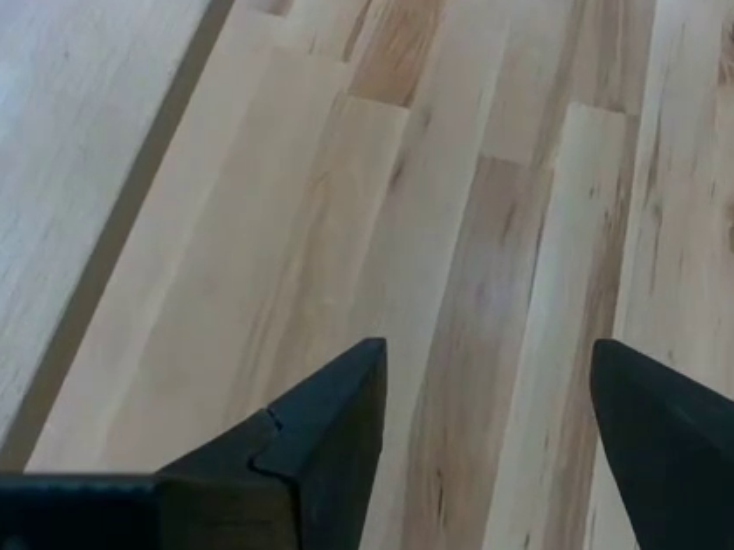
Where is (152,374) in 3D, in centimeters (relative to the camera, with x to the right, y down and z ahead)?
(-10.0, 4.7, 28.5)

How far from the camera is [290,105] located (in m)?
0.331

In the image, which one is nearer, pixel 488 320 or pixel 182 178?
pixel 488 320

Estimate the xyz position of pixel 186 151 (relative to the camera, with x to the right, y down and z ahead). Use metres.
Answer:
(-0.097, -0.068, 0.325)

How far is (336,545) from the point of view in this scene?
7.3 centimetres

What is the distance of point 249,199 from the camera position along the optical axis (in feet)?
1.026

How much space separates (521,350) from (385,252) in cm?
8.6

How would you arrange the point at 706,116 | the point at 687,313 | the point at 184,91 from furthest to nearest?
the point at 706,116 > the point at 687,313 > the point at 184,91

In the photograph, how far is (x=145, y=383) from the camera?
28.4 centimetres

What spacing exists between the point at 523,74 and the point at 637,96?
7.0 cm

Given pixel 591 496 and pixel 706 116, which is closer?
pixel 591 496

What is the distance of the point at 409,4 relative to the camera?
0.351 m

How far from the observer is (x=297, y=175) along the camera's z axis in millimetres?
316

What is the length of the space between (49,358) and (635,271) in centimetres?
25.8

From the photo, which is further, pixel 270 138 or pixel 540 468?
pixel 270 138

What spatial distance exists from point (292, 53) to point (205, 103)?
59 millimetres

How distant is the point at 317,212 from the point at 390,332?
77 mm

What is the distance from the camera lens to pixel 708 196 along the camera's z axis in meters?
0.294

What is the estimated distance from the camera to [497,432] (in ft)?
0.861

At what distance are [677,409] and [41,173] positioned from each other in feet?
0.507

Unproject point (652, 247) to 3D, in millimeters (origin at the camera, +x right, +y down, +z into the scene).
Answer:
(154, -15, 286)

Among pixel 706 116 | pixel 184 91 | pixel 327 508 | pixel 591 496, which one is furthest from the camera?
pixel 706 116

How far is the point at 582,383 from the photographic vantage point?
0.874 ft
